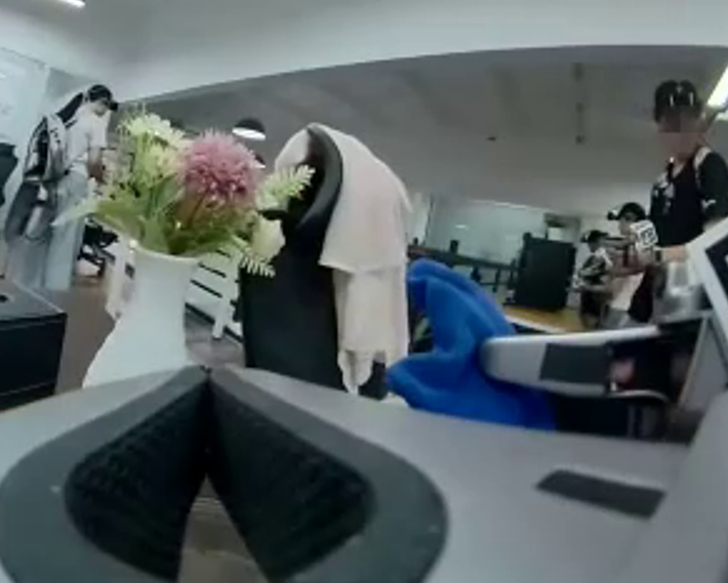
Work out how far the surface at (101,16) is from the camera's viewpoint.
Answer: About 3.4 metres.
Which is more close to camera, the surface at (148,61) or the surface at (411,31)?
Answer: The surface at (411,31) is nearer.
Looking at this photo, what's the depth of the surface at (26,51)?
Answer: 2.8 metres from the camera.
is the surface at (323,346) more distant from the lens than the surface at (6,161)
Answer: No
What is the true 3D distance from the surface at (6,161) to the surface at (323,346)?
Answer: Somewhere around 4.9 metres.
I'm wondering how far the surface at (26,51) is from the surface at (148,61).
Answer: My estimate is 1.7 metres.
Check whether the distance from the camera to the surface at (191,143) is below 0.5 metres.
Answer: Yes
